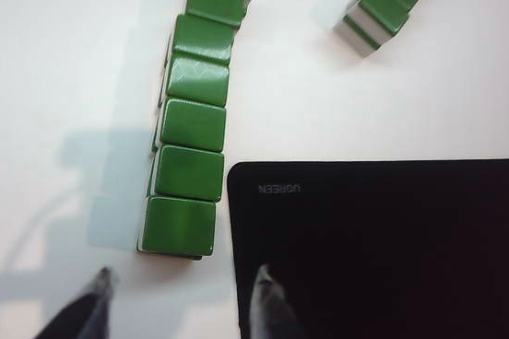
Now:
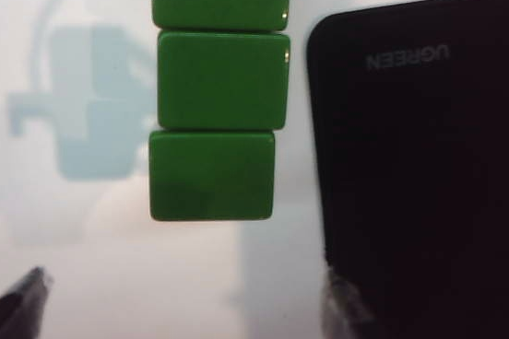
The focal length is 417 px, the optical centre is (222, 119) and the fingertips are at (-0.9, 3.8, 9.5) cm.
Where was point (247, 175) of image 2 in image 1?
[199, 225]
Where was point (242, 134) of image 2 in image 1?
[198, 201]
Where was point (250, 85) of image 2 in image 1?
[204, 175]
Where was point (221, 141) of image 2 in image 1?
[187, 203]
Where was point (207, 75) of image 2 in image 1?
[182, 167]
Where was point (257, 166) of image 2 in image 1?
[205, 220]
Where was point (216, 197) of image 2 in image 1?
[180, 237]
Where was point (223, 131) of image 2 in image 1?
[188, 199]
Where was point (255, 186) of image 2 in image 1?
[203, 233]
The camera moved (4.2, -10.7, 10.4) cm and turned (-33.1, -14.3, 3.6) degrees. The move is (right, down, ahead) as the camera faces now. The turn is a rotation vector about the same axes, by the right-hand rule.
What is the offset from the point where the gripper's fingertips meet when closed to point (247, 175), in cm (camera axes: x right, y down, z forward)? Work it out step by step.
Match in image 1: (199, 225)
Lens distortion: small
With the camera's turn undone = (199, 225) rotated by (33.1, 14.3, -3.6) degrees = (307, -27)
Parallax in y = -27 - 175 = -202 px
Pixels from centre = -27 - 119 = -146 px
Depth = (focal length * move down - pixels from centre * move ahead) / parallax = (417 * (-10.7) - (-146) * 10.4) / (-202) = (-4461.9 - (-1518.4)) / (-202) = -2943.5 / (-202) = 14.6 cm
Right of the camera = (x - centre x) * depth / focal length = (247 - 222) * 14.6 / 417 = 0.9 cm
Down from the camera = (y - centre y) * depth / focal length = (175 - 119) * 14.6 / 417 = 2.0 cm
From the fingertips = (right, down, depth) - fingertips = (0.9, 2.0, 14.6) - (-0.9, 3.8, 9.5) = (1.8, -1.8, 5.1) cm
Between the fingers? no
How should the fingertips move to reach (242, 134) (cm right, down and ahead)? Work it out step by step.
Match in image 1: (198, 201)
Lens distortion: small
With the camera's turn undone = (198, 201) rotated by (33.1, 14.3, -3.6) degrees = (305, -53)
Parallax in y = -53 - 134 = -187 px
Pixels from centre = -53 - 119 = -172 px
Depth = (focal length * move down - pixels from centre * move ahead) / parallax = (417 * (-10.7) - (-172) * 10.4) / (-187) = (-4461.9 - (-1788.8)) / (-187) = -2673.1 / (-187) = 14.3 cm
Right of the camera = (x - centre x) * depth / focal length = (242 - 222) * 14.3 / 417 = 0.7 cm
Down from the camera = (y - centre y) * depth / focal length = (134 - 119) * 14.3 / 417 = 0.5 cm
From the fingertips = (right, down, depth) - fingertips = (0.7, 0.5, 14.3) - (-0.9, 3.8, 9.5) = (1.6, -3.3, 4.8) cm
Between the fingers? no
